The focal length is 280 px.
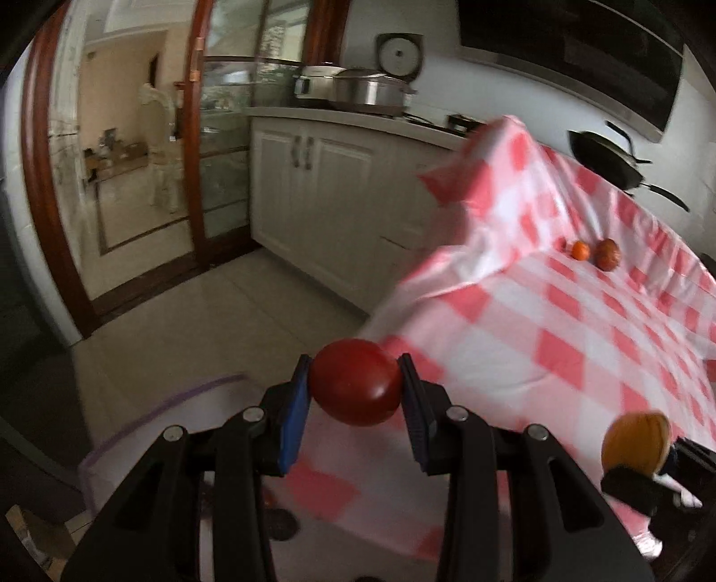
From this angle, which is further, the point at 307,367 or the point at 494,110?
the point at 494,110

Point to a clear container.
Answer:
(134, 453)

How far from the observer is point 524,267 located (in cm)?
30.2

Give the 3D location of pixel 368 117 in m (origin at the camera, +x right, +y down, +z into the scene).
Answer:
(0.030, -0.501, 0.664)

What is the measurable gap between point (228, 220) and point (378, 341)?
1.455 meters

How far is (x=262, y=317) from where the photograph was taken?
1099 millimetres

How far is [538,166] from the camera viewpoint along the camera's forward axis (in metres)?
0.296

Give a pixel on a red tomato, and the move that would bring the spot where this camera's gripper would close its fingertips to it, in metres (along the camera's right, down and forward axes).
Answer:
[355,381], offset (0.000, -0.003, -0.032)

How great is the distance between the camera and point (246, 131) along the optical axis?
1.147m

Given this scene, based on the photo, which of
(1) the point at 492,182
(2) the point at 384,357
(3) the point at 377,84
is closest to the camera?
(2) the point at 384,357

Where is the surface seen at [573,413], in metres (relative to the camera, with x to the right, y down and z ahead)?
(0.157, 0.087, 0.141)

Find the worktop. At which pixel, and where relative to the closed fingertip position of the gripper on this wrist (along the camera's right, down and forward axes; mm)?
[560, 322], offset (206, -7, 94)

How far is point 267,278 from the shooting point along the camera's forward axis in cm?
130.6

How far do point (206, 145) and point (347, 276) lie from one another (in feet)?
3.075

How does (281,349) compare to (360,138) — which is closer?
(360,138)

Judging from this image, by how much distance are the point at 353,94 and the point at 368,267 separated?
2.168 feet

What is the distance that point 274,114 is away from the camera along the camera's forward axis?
0.878 meters

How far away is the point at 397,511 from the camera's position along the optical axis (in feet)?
0.415

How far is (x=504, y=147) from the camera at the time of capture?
234mm

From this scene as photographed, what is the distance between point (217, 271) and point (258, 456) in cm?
142.0
